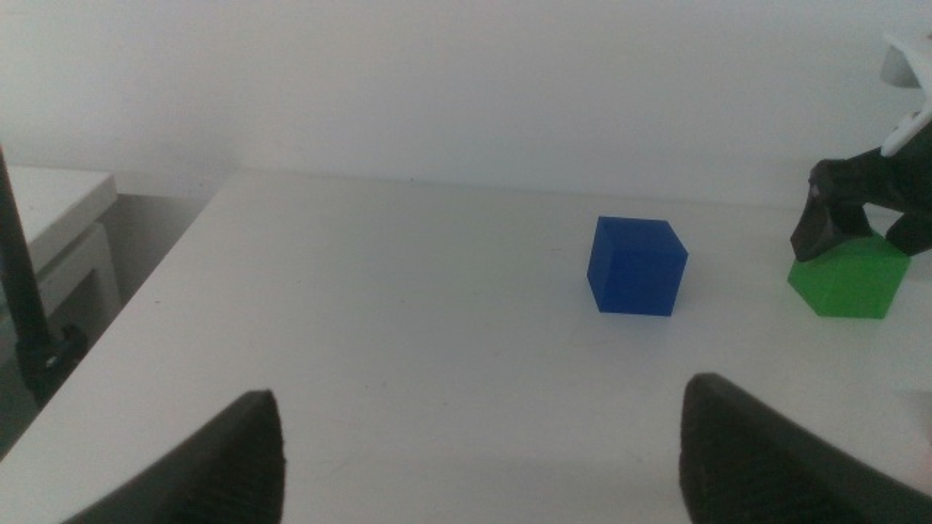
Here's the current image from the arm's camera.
1. If the blue cube at x=638, y=252 were pushed a little toward the right edge of the frame, would it get farther from the centre?
yes
2. Seen from the camera, does reaching the blue cube at x=638, y=252 from its right put the hand between the green cube at x=846, y=283 and the blue cube at x=638, y=252?
yes
3. Suppose a camera move to centre the green cube at x=846, y=283 is too small. Which side of centre will the green cube at x=846, y=283 still be on, left or right?
right
